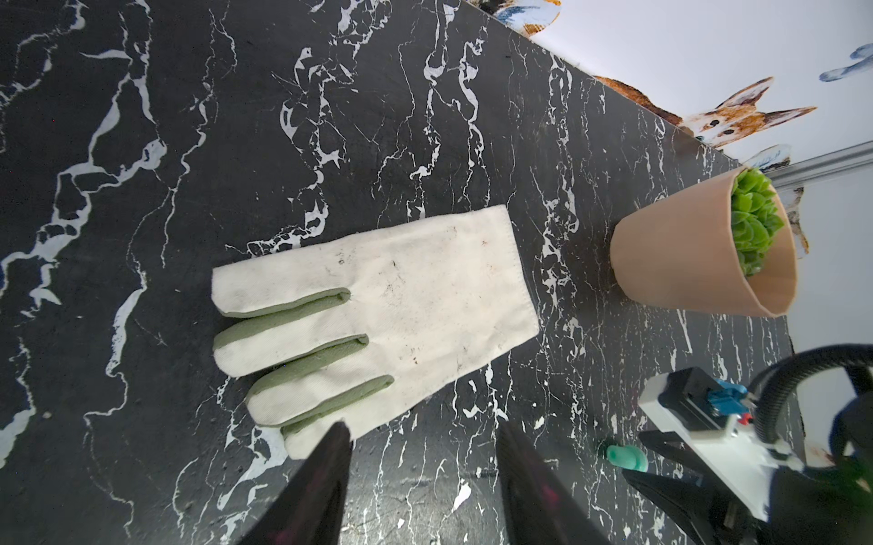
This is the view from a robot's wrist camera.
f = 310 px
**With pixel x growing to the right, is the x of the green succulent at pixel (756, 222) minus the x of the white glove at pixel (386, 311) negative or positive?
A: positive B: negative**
A

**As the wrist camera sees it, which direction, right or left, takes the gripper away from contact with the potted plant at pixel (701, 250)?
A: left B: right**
A

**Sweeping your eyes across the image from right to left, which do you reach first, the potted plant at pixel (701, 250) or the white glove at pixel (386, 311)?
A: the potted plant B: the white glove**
A

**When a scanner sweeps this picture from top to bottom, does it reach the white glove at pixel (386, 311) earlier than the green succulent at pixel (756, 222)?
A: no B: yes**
A

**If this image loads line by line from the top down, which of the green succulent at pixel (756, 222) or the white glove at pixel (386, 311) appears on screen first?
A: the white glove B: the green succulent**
B

